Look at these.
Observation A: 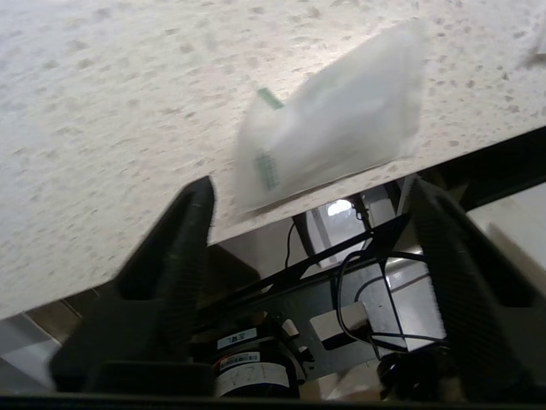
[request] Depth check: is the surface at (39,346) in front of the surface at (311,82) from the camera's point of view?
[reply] no
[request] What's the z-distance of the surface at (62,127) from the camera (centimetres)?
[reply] 16.6
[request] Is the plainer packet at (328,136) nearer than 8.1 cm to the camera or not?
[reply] no
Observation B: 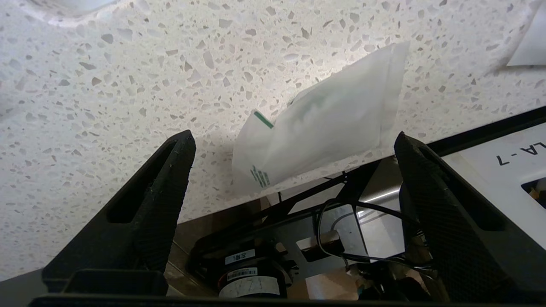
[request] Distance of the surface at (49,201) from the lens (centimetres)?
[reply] 16.8
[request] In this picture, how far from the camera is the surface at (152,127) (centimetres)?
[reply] 14.2
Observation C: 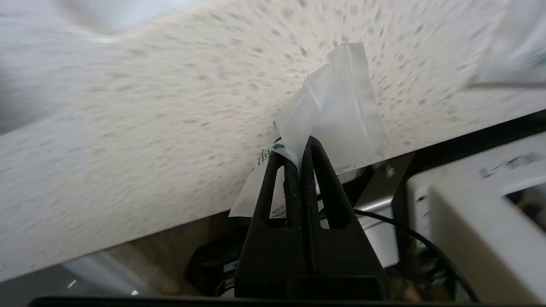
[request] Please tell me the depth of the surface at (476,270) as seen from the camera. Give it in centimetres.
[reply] 28.5
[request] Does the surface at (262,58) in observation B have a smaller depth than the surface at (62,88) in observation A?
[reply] yes
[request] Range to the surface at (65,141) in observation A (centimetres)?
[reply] 17.0
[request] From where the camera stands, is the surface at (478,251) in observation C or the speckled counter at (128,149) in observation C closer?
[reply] speckled counter at (128,149) in observation C
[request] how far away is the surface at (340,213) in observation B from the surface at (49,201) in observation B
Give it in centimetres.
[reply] 26.8
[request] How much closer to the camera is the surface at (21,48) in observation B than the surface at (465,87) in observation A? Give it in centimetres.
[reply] 6.0
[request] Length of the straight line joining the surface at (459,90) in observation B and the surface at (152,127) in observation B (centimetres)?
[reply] 16.3
